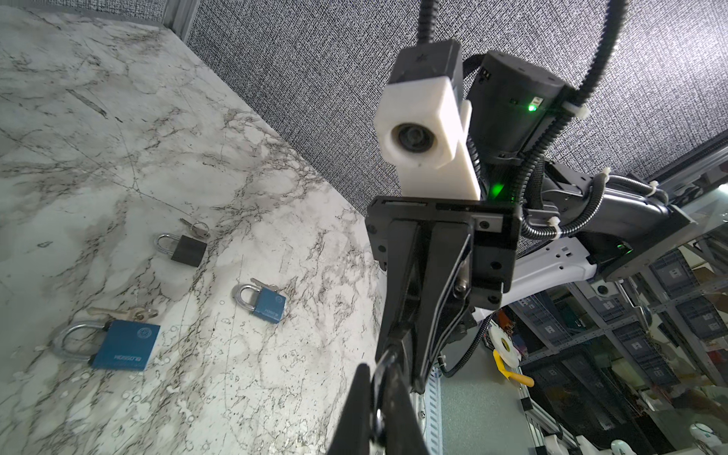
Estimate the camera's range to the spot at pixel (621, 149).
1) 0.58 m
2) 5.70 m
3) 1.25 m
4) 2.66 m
1)
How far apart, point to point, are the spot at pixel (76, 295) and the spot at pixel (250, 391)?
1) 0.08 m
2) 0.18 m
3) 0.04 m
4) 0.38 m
2)
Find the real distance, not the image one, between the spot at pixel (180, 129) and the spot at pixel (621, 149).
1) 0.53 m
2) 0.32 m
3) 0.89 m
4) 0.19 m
3)
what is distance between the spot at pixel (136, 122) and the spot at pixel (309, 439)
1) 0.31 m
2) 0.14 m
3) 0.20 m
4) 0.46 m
4)
